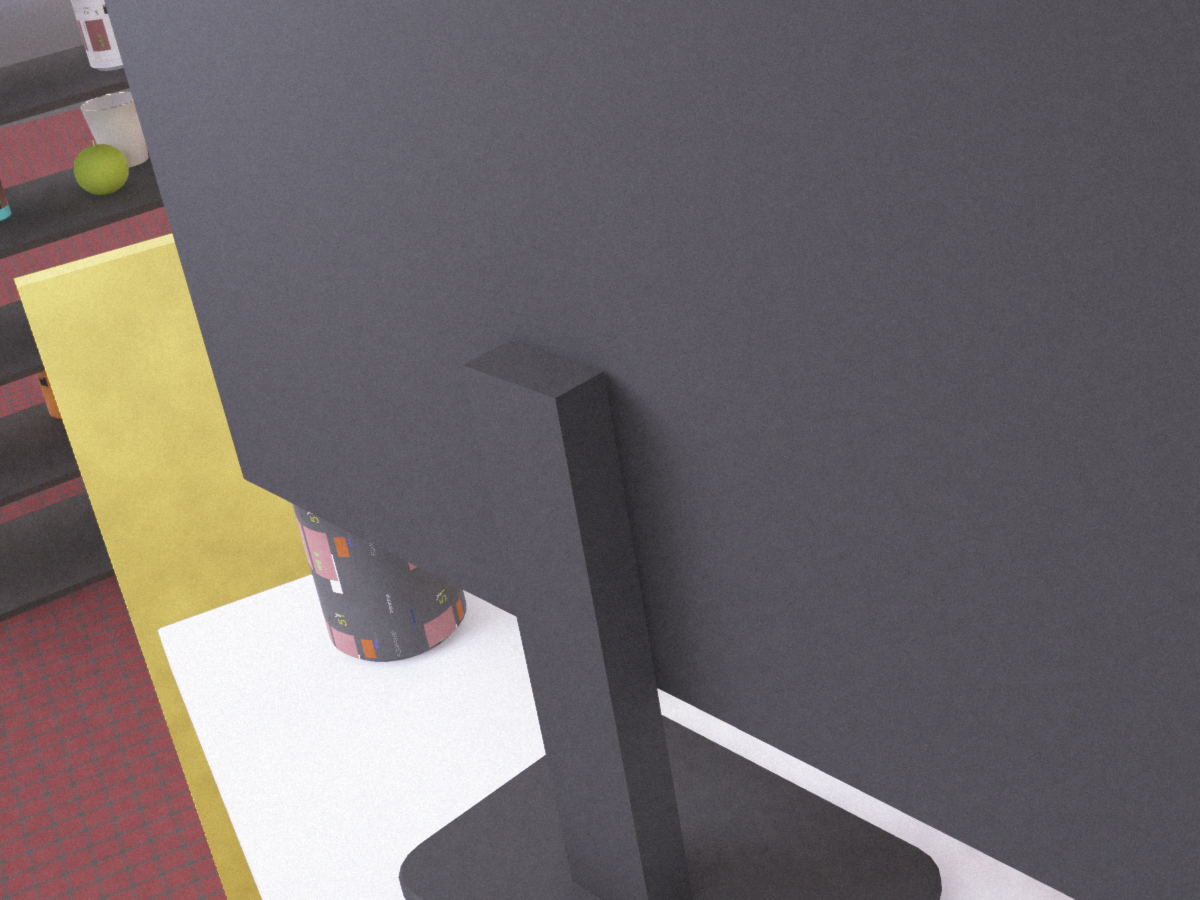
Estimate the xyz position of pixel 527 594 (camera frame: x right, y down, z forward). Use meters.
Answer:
(-0.030, 0.060, 0.704)

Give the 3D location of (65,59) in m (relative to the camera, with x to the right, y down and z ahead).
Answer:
(-0.780, -0.570, 2.469)

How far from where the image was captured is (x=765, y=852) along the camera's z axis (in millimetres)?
787

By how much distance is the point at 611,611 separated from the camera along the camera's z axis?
0.677m

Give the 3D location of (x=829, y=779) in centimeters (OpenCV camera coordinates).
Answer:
(11.4, 16.4, 84.0)

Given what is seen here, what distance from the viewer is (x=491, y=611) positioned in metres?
1.020

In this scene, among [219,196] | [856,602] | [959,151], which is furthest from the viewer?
[219,196]

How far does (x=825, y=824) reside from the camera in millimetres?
798

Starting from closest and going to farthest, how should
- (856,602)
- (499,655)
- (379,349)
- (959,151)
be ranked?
1. (959,151)
2. (856,602)
3. (379,349)
4. (499,655)

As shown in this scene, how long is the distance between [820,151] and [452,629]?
545mm

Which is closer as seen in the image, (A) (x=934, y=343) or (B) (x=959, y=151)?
(B) (x=959, y=151)

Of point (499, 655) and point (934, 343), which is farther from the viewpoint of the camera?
point (499, 655)

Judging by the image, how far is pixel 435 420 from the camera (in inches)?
29.62

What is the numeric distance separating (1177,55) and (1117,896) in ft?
0.935

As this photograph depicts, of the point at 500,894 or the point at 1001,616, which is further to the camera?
the point at 500,894

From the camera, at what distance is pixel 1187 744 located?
1.655ft

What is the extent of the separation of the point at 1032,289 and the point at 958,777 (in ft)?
0.649

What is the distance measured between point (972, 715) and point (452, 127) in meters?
0.289

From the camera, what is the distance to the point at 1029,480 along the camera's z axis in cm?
50.5

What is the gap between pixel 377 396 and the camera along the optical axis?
782 millimetres

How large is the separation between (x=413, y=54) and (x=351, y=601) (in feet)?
1.331

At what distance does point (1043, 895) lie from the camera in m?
0.751

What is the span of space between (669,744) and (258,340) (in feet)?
0.959
